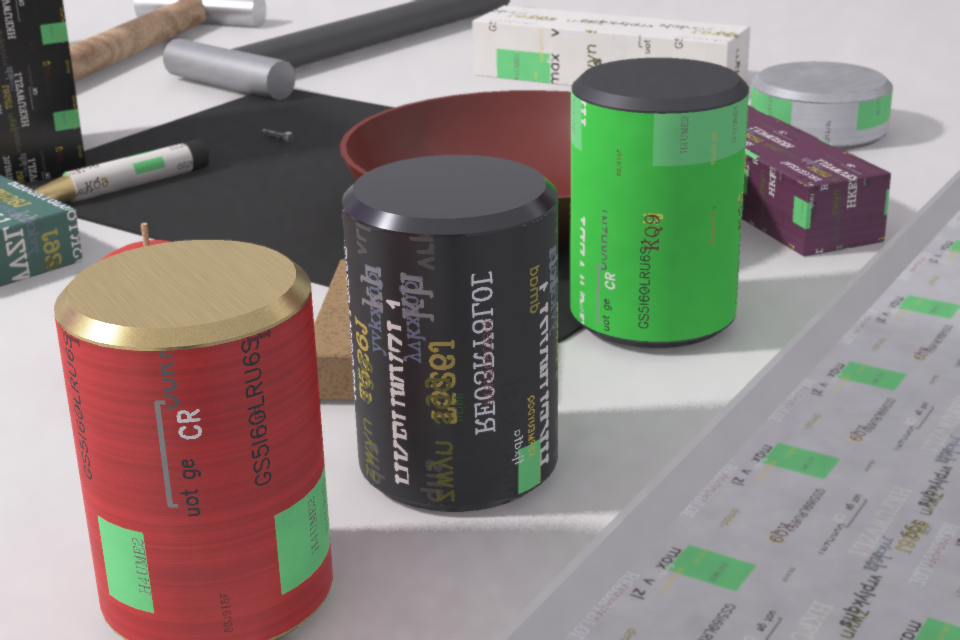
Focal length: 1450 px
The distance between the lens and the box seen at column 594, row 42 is 99.7 centimetres.
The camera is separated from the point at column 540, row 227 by 48.0 centimetres.
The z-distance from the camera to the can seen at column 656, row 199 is 59.2 centimetres.
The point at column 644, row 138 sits 58.3 centimetres from the camera.
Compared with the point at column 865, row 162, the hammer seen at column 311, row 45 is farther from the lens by 32.8 centimetres.
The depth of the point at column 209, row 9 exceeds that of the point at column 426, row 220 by 73.2 centimetres.
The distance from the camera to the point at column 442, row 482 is 50.3 centimetres.
